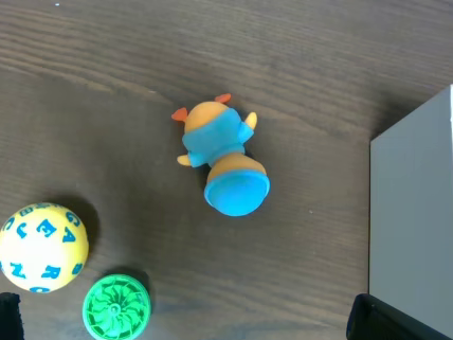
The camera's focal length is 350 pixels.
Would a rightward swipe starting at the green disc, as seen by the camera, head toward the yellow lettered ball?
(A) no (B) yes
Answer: (A) no
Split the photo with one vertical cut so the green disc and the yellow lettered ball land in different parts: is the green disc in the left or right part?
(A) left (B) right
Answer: (B) right
